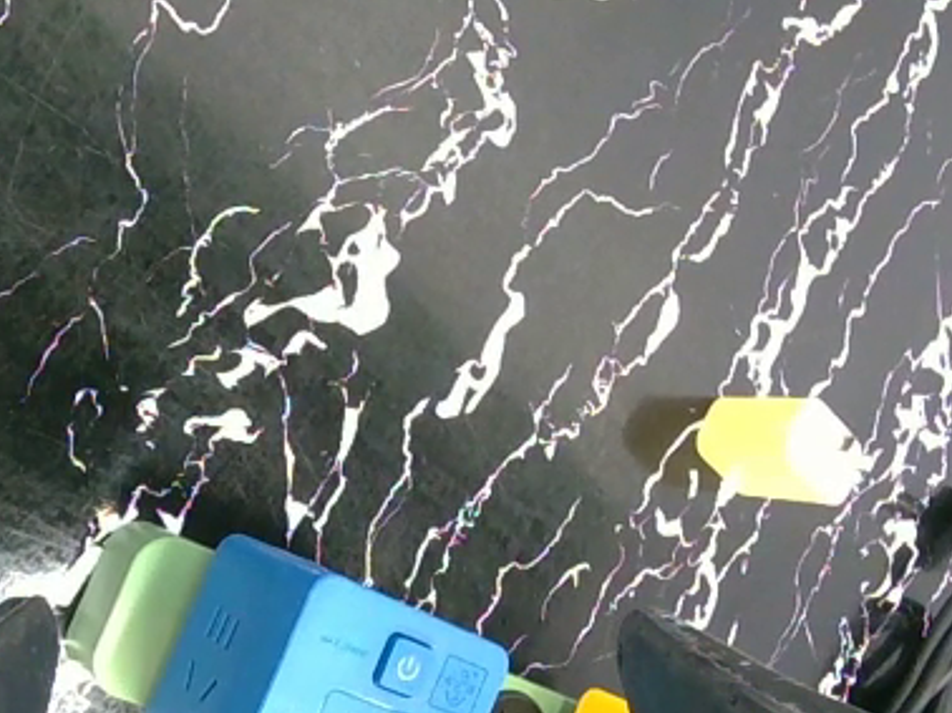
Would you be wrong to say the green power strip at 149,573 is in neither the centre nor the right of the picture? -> no
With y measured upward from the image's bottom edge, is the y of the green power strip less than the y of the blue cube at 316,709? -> no
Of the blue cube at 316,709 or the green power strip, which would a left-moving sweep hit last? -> the green power strip
